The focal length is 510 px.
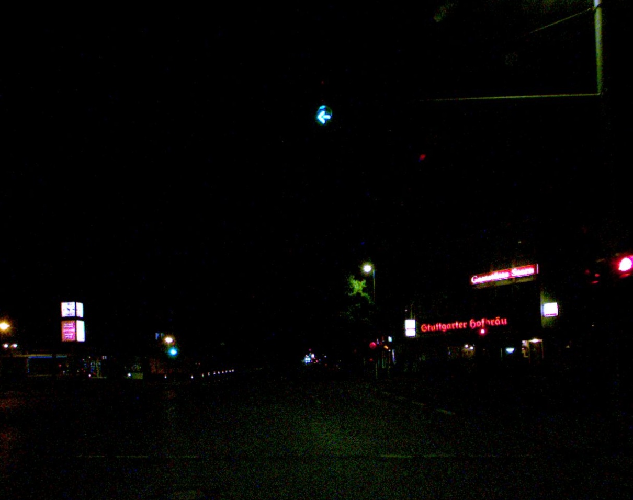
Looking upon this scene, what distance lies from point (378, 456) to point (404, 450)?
2.26 ft

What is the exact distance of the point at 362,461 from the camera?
7.10m

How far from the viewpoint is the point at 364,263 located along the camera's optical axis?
3975cm

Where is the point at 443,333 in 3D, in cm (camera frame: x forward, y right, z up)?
(3837, 957, -623)

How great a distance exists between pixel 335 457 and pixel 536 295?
29930 mm

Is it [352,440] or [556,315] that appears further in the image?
[556,315]

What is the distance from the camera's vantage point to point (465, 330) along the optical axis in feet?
122

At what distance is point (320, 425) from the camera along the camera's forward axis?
1112 cm

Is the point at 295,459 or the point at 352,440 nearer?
the point at 295,459

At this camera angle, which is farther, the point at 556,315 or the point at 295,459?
the point at 556,315

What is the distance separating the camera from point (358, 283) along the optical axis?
129 ft

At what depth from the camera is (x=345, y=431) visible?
1006 centimetres

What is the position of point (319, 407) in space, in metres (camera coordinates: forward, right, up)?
(15.68, 0.11, -4.93)

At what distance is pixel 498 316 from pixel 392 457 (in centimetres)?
3019

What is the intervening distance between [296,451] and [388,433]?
274 cm

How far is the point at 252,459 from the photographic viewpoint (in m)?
7.31

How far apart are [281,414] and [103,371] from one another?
142 feet

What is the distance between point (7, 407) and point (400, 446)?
55.0ft

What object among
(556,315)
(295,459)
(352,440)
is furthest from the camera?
(556,315)

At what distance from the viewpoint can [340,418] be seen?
498 inches

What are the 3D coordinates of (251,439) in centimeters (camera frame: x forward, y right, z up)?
(925, -124, -355)

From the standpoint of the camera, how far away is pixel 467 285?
37.9m

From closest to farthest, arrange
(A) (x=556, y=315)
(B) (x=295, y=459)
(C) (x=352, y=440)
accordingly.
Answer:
(B) (x=295, y=459) < (C) (x=352, y=440) < (A) (x=556, y=315)
